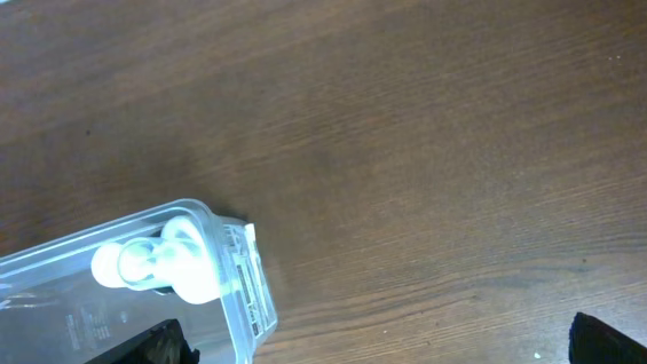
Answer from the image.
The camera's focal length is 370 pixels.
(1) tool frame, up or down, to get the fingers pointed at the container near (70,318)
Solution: Move the gripper down.
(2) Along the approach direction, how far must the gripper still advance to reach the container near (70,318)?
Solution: Estimated 21.1 cm.
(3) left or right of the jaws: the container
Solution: Hmm, left.
